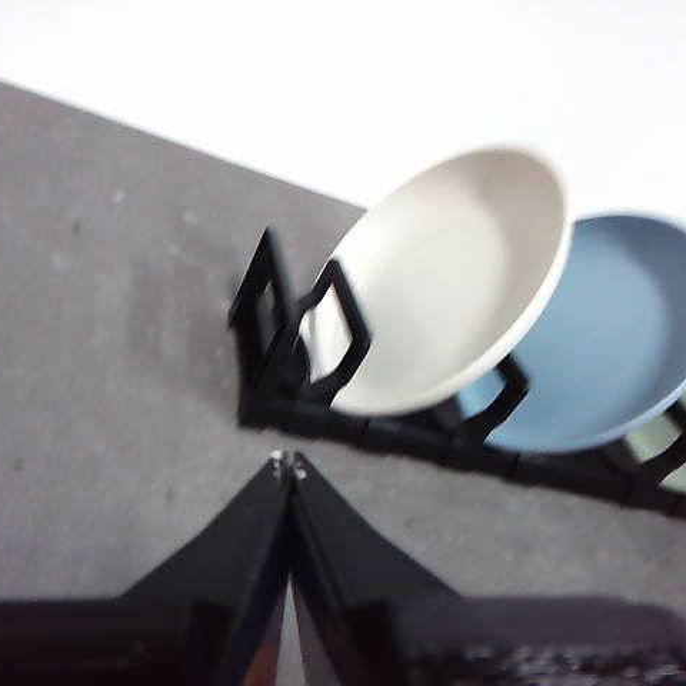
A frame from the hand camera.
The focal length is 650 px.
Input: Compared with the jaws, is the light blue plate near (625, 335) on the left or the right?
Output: right
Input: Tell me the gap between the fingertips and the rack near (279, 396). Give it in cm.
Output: 26.8
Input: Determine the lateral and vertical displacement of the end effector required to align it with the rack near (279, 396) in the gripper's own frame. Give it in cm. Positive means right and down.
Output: (-0.5, 9.9)
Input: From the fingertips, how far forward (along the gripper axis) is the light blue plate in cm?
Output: 31.0
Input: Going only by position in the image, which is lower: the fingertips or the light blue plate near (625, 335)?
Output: the fingertips
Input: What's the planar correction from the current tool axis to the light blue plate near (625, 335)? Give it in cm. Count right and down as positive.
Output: (23.3, 8.0)
